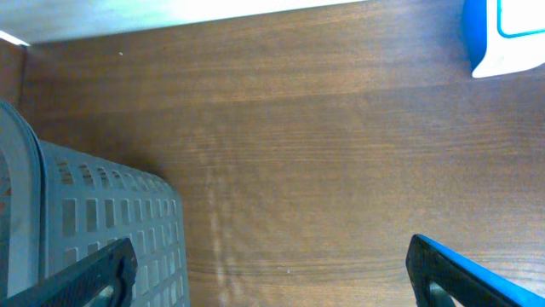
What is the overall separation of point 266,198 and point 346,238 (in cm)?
12.9

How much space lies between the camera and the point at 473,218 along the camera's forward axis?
1.213 ft

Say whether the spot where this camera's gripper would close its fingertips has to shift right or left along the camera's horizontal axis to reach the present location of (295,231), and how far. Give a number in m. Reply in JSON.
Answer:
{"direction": "right", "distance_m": 0.033}

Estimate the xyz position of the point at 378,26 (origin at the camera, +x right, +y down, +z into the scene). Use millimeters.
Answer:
(163, -200, 428)

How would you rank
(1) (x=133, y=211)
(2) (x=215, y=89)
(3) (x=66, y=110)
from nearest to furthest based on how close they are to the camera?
(1) (x=133, y=211), (2) (x=215, y=89), (3) (x=66, y=110)

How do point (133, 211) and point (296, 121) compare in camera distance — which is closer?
point (133, 211)

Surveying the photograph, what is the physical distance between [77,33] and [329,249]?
59.2cm

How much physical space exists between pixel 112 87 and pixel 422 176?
0.54 m

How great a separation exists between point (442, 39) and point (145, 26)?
497mm

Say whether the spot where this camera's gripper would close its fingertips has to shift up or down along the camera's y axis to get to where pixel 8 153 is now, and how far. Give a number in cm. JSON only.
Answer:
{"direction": "up", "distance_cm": 3.4}

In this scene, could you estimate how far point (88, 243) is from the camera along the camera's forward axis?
8.53 inches

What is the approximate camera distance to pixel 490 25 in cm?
33.7

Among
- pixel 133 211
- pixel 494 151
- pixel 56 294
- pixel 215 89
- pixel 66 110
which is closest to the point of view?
pixel 56 294

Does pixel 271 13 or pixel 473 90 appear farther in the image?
pixel 271 13

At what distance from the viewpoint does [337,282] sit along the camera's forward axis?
0.39 metres

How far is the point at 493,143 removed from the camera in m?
0.38

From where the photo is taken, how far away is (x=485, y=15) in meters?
0.34

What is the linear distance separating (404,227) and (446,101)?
0.626 feet

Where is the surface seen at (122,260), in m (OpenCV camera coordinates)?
(-0.048, 0.034, 0.087)

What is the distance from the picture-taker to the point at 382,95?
413mm

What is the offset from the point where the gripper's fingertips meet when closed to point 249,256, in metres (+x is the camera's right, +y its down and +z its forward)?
(-0.036, 0.119, 0.320)

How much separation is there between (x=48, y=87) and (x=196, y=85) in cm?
30.3

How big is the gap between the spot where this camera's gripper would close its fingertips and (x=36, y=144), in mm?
181

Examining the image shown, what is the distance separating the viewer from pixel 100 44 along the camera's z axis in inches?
20.31

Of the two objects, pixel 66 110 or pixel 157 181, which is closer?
pixel 157 181

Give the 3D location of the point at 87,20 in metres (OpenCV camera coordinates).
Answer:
(-0.328, -0.236, 0.481)

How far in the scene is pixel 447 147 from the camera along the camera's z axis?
1.272ft
